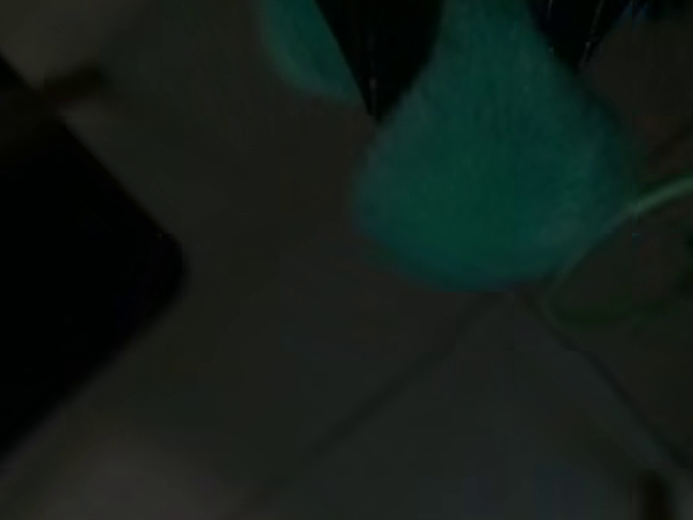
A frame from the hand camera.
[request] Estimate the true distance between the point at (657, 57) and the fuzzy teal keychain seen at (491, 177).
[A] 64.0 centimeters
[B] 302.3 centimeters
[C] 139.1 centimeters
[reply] [A] 64.0 centimeters
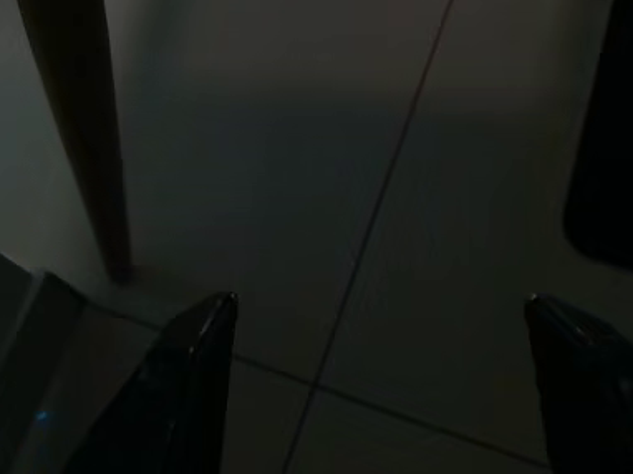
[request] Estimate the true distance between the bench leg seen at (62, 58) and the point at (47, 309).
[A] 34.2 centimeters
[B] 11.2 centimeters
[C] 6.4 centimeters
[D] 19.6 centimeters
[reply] [A] 34.2 centimeters
